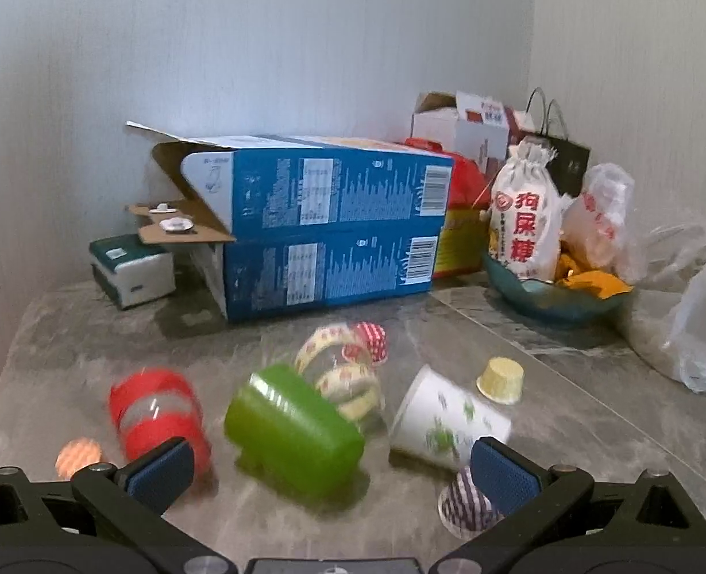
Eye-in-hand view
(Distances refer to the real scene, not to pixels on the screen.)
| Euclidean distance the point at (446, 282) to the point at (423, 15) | 21.8 in |
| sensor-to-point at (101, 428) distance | 12.0 in |
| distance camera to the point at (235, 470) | 11.3 in |
